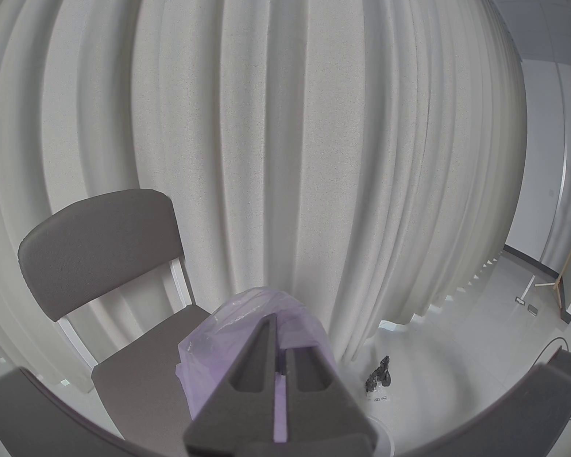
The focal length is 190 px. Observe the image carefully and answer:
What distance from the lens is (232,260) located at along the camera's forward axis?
0.500 meters

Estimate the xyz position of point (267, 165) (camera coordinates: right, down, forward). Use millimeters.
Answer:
(-32, -112, 323)

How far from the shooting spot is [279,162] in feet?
1.165

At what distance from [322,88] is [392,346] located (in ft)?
3.900

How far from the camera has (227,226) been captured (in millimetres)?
463

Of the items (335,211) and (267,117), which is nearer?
(267,117)

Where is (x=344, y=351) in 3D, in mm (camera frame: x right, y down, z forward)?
(262, 535, 727)

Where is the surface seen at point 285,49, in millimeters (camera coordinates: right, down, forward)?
(4, -345, 274)

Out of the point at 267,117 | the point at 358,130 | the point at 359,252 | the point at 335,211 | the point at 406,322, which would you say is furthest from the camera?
the point at 406,322

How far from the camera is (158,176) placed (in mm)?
401

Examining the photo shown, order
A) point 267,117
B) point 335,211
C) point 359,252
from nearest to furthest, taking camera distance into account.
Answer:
1. point 267,117
2. point 335,211
3. point 359,252

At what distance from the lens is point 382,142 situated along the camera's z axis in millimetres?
403

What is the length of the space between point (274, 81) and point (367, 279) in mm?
565

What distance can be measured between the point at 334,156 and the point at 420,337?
45.83 inches

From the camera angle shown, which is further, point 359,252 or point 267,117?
point 359,252

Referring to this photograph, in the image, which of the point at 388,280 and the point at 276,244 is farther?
the point at 388,280

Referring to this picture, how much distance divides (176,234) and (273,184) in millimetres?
306

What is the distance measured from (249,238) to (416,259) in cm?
78.6

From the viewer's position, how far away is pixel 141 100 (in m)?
0.314

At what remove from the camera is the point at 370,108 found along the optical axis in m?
0.371

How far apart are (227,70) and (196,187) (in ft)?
0.883

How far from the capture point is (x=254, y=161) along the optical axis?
0.330 metres

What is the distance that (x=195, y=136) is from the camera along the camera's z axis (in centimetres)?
33.6
